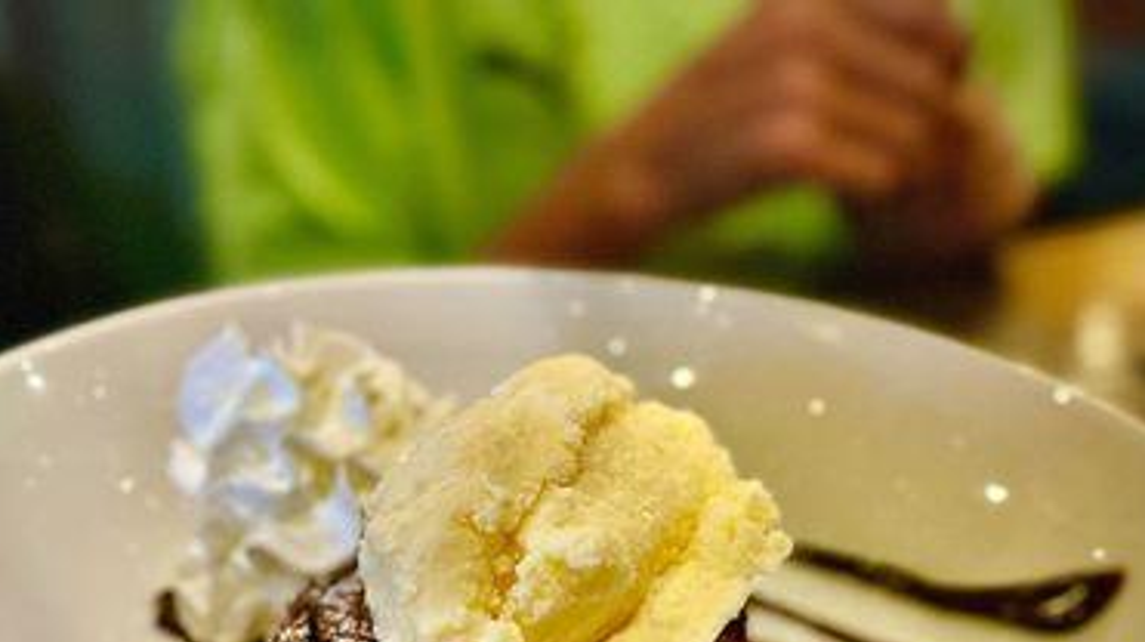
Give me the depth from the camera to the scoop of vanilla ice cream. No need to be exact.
approx. 36 centimeters
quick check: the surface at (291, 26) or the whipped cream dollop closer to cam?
the whipped cream dollop
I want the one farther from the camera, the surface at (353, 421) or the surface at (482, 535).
the surface at (353, 421)
